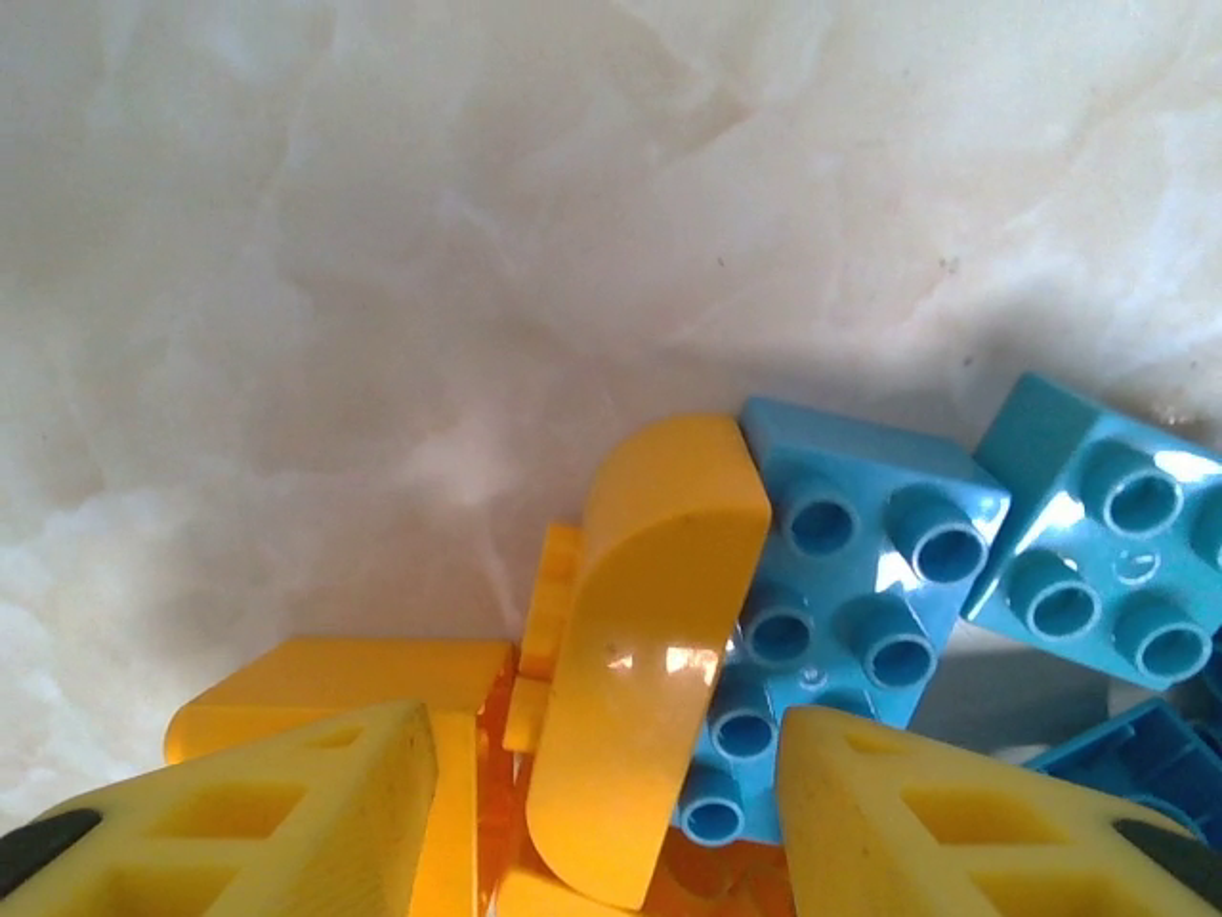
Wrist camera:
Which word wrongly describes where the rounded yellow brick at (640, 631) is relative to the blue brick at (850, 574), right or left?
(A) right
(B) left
(A)
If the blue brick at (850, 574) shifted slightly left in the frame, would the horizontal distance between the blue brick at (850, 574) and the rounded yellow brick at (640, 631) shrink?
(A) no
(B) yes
(B)
